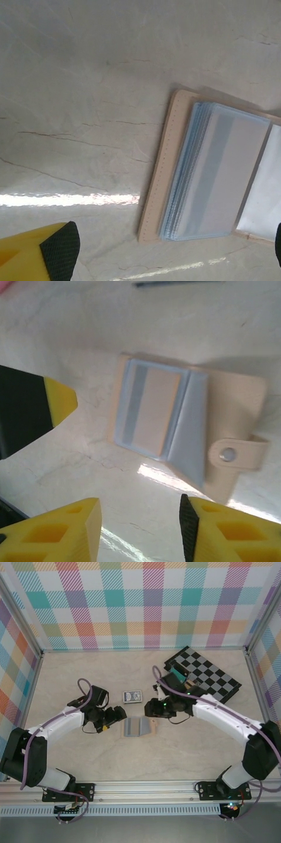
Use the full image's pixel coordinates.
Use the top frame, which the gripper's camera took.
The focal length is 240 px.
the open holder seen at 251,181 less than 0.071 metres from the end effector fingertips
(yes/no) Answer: No.
